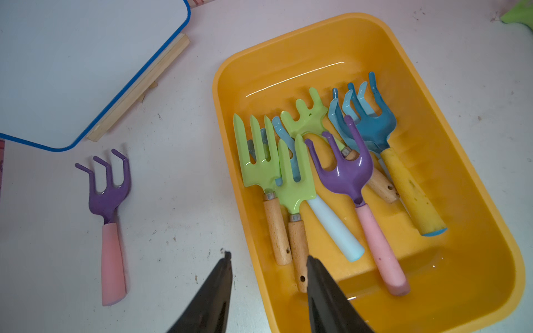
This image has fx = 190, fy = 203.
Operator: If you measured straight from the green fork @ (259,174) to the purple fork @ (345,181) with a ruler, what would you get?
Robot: approx. 11.4 cm
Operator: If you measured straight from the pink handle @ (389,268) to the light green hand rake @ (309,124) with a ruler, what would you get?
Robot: approx. 19.9 cm
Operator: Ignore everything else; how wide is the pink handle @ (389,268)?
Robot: approx. 2.3 cm
